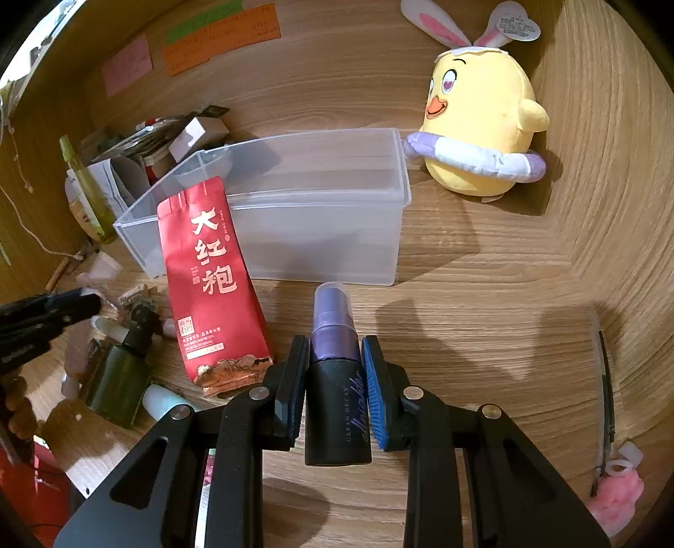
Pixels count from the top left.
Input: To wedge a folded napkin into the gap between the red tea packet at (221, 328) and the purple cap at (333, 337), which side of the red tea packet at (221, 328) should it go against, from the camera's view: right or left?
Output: right
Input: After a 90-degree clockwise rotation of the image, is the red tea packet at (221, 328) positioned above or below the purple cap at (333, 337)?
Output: above
